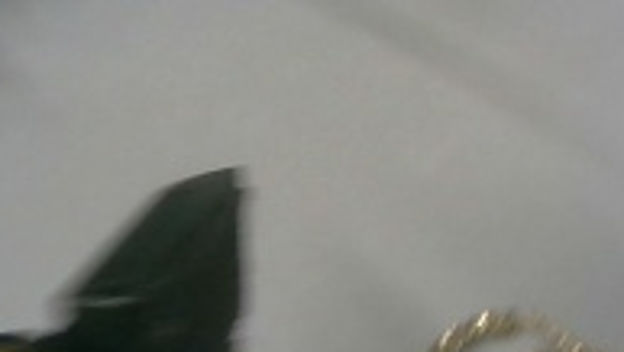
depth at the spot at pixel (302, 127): 8.7 inches.
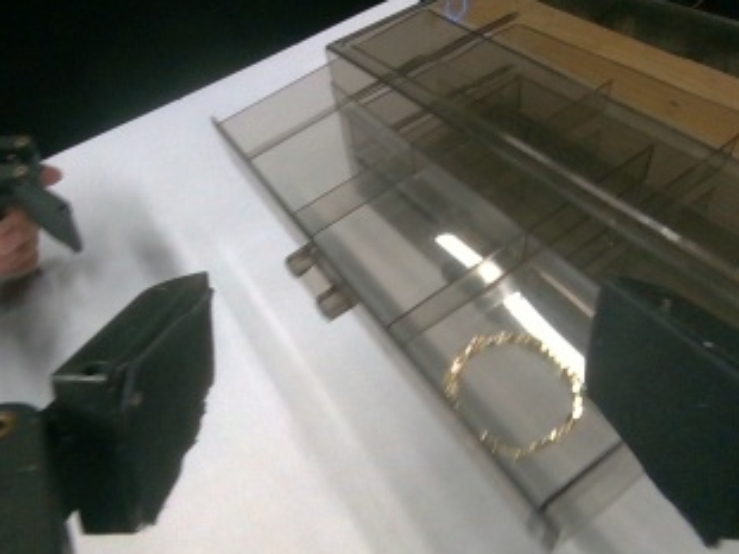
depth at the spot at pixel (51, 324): 12.4 inches.
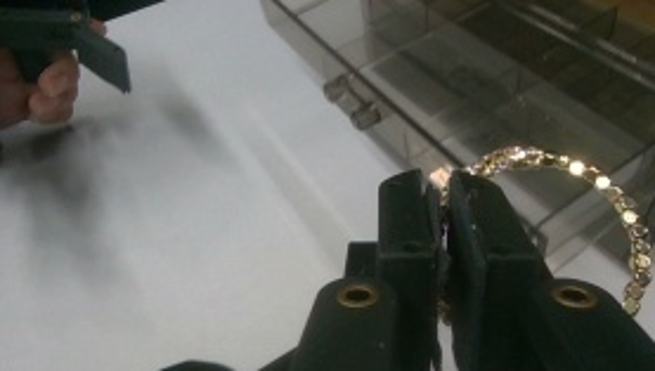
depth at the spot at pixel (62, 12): 12.0 inches.
